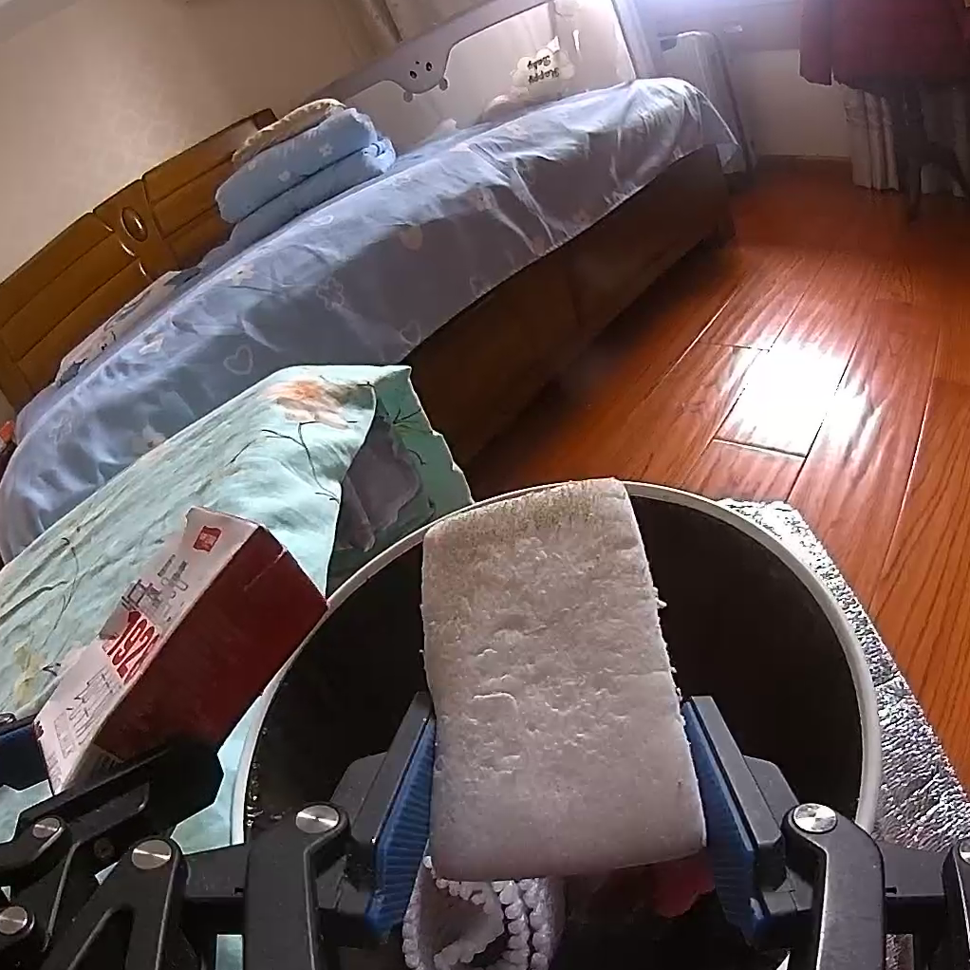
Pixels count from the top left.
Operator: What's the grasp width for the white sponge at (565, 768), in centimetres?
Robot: About 4.4 centimetres, judging by the image.
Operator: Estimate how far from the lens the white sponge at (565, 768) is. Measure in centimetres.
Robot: Estimated at 9.4 centimetres.
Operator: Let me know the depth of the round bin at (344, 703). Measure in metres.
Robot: About 0.211 metres.
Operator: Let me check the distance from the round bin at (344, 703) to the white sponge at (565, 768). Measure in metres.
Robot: roughly 0.146 metres
